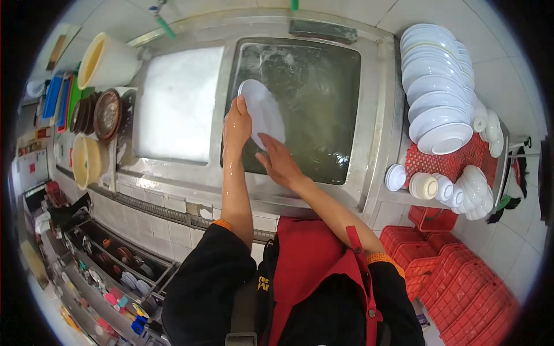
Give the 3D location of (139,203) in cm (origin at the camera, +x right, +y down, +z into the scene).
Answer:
(-175.0, 29.0, 167.3)

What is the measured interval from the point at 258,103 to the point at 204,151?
26.7cm

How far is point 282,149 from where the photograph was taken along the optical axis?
0.454m

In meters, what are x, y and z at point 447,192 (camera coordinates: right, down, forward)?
(0.569, 0.042, 0.403)

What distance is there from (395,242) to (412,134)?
1.170 metres

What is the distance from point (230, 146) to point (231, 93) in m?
0.277

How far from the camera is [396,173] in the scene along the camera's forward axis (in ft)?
1.591

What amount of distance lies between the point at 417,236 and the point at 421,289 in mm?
494

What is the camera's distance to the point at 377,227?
150.9 cm

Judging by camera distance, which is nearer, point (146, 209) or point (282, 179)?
point (282, 179)

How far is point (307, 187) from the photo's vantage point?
41.7 centimetres

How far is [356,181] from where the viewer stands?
53.2 centimetres

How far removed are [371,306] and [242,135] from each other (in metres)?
0.388

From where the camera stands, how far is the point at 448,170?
488mm

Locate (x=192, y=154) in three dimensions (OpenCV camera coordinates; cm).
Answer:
(-33.2, -9.4, 60.7)

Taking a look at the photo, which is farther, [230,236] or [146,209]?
[146,209]

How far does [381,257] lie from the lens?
0.298 meters

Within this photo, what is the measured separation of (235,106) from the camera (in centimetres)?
36.8

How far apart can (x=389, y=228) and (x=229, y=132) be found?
1.655 metres

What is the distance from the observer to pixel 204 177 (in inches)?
22.87

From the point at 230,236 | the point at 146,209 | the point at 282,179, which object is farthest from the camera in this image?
the point at 146,209

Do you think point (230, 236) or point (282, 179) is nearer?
point (230, 236)

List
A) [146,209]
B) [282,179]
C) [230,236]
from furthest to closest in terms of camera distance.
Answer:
[146,209] > [282,179] > [230,236]
